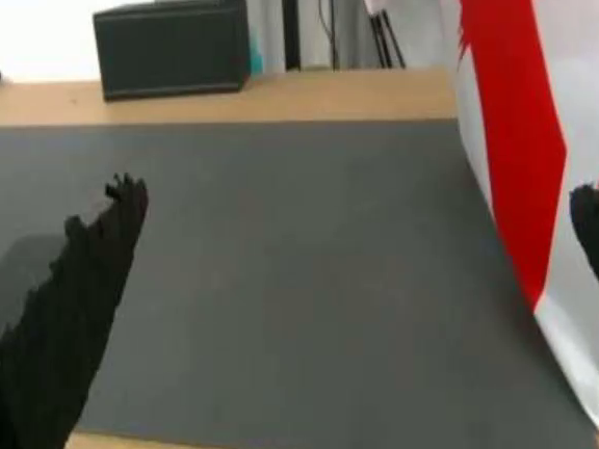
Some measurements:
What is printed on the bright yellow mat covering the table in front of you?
The mat is dark grey, not yellow, and looks plain.
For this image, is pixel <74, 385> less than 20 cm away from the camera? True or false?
true
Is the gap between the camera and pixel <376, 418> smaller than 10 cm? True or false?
false
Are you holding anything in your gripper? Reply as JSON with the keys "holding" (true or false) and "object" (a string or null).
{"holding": false, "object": null}
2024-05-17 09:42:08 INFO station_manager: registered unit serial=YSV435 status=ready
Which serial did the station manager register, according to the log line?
YSV435
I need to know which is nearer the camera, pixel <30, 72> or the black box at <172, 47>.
black box at <172, 47>
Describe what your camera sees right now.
A plain dark grey mat covers most of a light wooden table, with a dark box-shaped object near the far edge. A white sheet with a bold red band hangs or stands along the right side. Dark, ragged-edged shapes, probably parts of the gripper, reach in from the left and right edges.
